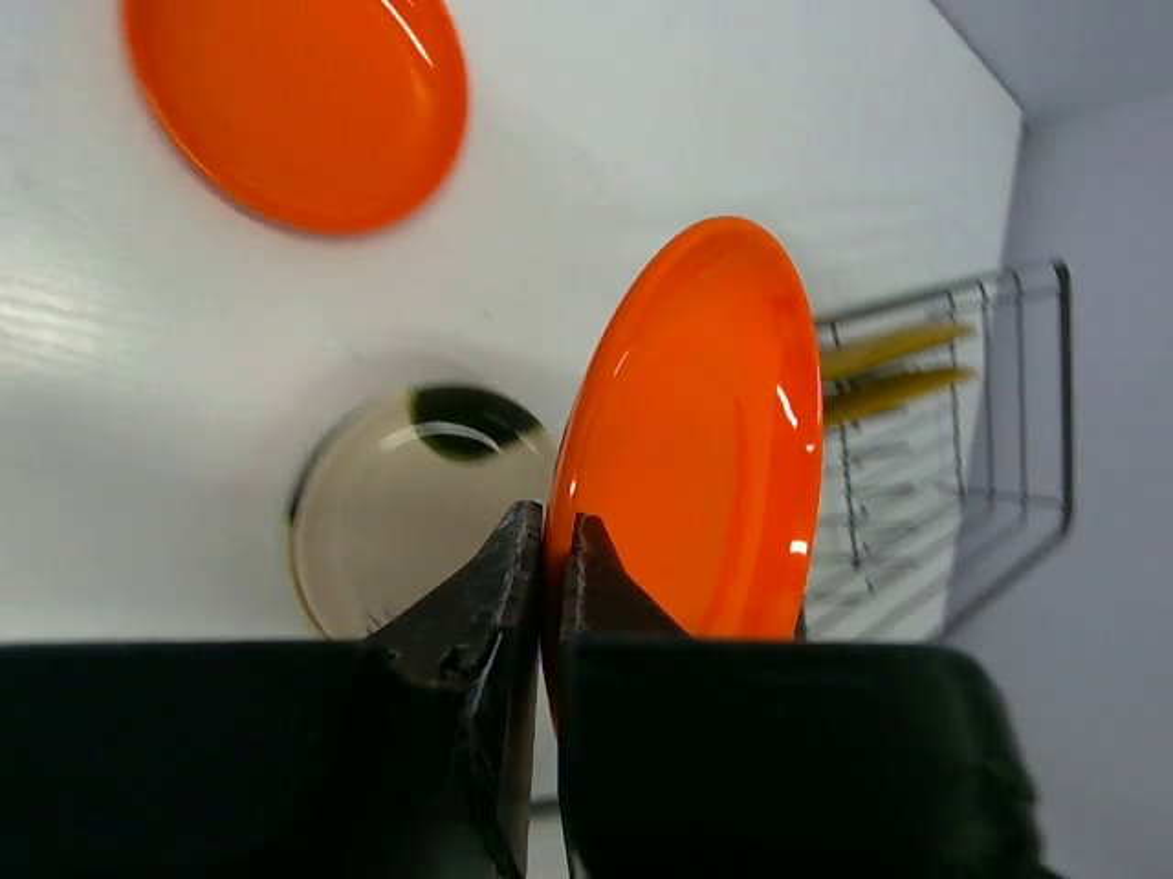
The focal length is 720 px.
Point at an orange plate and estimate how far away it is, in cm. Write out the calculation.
Position in the image: (319, 108)
Endpoints: (158, 116), (464, 116)
Size in the image = 464 − 158 = 306 px
True size ≈ 14.0 cm
Depth = focal length × true size ÷ size in the image = 720 × 14.0 ÷ 306 = 32.9 cm
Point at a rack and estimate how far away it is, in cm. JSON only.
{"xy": [946, 489], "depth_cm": 73.7}
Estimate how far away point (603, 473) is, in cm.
16.4
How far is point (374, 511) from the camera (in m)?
0.359
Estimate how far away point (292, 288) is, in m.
0.335
